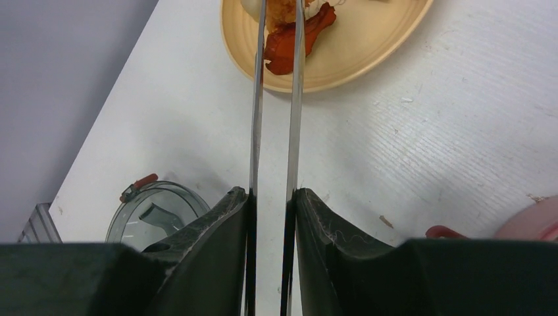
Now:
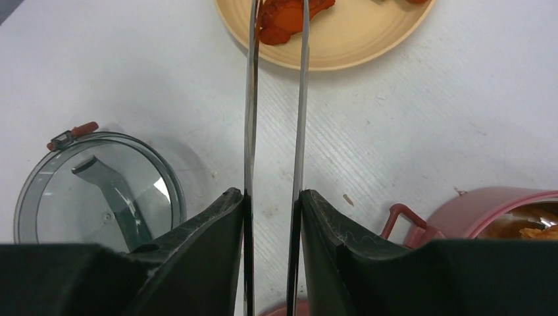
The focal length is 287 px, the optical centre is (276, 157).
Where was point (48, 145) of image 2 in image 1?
[120, 198]
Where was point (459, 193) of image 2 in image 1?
[536, 200]
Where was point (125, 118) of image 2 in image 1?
[178, 166]
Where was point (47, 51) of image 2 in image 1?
[126, 123]
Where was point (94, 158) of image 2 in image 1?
[152, 205]
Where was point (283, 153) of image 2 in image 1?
[311, 178]
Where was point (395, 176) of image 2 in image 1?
[440, 188]
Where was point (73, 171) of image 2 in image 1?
[139, 217]
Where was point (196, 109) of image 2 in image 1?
[230, 149]
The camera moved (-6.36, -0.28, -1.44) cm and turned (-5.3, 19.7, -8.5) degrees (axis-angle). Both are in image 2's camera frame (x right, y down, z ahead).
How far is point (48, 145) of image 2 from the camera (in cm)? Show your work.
Same point in image 1: (120, 198)
Lens distortion: small
Without the rotation = (120, 198) rotated by (5.3, -19.7, 8.5) degrees = (-47, 140)
Parallax in x = -47 - 48 = -95 px
Pixels from centre = -47 - 276 = -323 px
Depth = (focal length · move right - pixels from centre · move ahead) / parallax = (287 · (-6.36) - (-323) · (-1.44)) / (-95) = (-1825.32 - 465.12) / (-95) = -2290.44 / (-95) = 24.1 cm
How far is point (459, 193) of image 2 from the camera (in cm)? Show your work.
Same point in image 1: (536, 200)
Lens distortion: small
Without the rotation = (536, 200) rotated by (5.3, -19.7, 8.5) degrees = (388, 191)
Parallax in x = 388 - 459 = -71 px
Pixels from centre = 388 - 276 = 112 px
Depth = (focal length · move right - pixels from centre · move ahead) / parallax = (287 · (-6.36) - 112 · (-1.44)) / (-71) = (-1825.32 - (-161.28)) / (-71) = -1664.04 / (-71) = 23.4 cm
